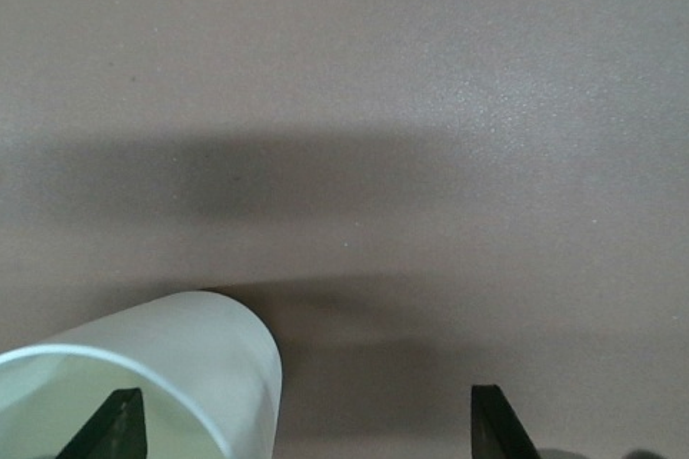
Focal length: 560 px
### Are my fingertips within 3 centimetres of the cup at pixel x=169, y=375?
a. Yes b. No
b.

